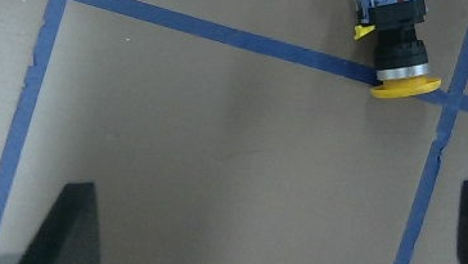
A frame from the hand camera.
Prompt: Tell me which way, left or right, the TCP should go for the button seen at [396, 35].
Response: right

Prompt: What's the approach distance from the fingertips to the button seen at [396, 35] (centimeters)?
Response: about 17.6 cm

